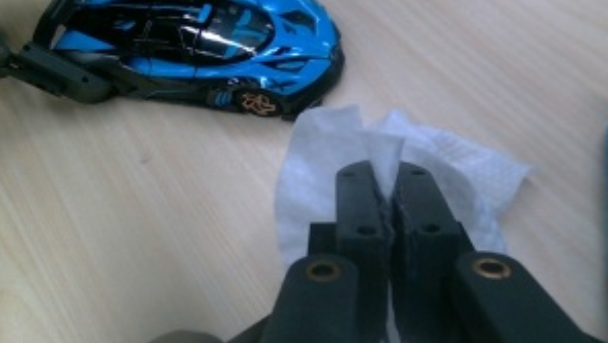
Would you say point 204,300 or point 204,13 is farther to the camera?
point 204,13

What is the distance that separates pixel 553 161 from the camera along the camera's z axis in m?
0.186

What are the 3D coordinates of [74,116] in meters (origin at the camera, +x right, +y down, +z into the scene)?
(-0.120, -0.029, 0.245)

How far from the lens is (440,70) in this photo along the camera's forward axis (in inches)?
8.57

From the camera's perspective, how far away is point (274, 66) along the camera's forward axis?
210 mm

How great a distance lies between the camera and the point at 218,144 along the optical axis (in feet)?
0.723

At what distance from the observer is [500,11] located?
0.752 ft

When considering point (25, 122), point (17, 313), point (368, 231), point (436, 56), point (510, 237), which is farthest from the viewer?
point (25, 122)

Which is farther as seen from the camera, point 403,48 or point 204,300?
point 403,48

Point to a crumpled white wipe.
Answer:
(317, 161)

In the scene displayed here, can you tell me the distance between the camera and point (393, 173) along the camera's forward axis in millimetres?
97

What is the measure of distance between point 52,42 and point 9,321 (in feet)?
0.434

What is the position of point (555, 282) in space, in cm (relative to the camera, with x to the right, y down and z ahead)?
(9.7, 4.3, 16.3)

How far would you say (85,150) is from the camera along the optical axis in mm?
233

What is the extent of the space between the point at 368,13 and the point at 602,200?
149mm

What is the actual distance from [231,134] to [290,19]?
64 mm

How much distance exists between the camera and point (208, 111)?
23.1cm

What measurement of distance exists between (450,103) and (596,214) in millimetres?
79
